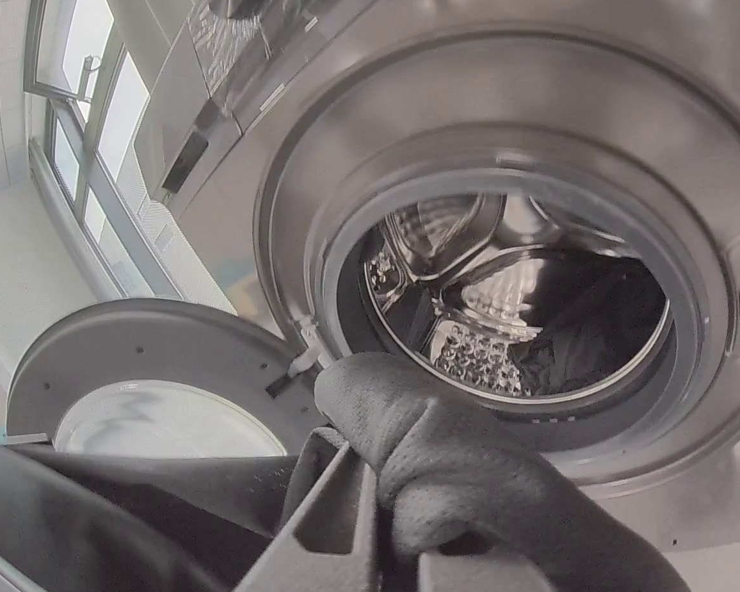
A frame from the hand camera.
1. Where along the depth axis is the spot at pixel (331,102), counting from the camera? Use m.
0.191
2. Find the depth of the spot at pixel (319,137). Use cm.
21.5
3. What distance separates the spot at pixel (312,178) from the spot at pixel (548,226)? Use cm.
36.2
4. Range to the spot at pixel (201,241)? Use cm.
36.6
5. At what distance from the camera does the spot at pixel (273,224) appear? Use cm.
29.1
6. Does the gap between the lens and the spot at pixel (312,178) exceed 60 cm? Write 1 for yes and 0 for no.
0
